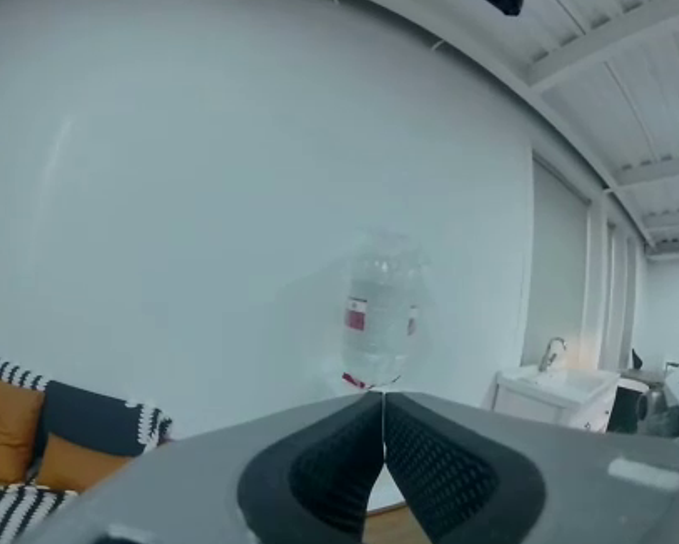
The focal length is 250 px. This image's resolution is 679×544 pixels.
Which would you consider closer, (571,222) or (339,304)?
(339,304)

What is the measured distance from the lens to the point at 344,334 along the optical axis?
87.1cm

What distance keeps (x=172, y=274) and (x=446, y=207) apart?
1.217 m

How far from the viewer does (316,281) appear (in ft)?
3.201

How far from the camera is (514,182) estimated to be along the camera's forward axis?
1378 mm

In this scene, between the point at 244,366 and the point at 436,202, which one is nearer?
the point at 244,366

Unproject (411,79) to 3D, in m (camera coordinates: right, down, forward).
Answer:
(0.356, -1.063, 1.142)

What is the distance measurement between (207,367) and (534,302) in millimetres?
2195

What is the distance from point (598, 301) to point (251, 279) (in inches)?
134.25

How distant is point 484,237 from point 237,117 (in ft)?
4.389

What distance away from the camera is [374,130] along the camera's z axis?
1066 mm

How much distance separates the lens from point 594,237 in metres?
2.086

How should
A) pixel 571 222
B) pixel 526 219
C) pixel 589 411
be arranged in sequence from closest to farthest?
1. pixel 589 411
2. pixel 526 219
3. pixel 571 222

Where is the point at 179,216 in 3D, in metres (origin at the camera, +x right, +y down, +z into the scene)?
(-0.575, -0.195, 0.841)

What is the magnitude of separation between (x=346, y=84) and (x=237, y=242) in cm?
87.2

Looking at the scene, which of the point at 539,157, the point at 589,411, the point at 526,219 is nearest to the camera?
the point at 589,411

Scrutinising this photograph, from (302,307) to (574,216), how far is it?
9.828 ft

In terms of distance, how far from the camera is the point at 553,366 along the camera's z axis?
1.400m

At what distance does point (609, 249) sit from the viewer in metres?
2.414

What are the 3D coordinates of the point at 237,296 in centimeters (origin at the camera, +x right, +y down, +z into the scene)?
(-36.6, 8.6, 89.5)

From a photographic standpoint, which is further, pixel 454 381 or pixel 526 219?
pixel 526 219

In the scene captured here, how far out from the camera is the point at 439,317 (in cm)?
113.9

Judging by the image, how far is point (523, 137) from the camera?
145.2 cm
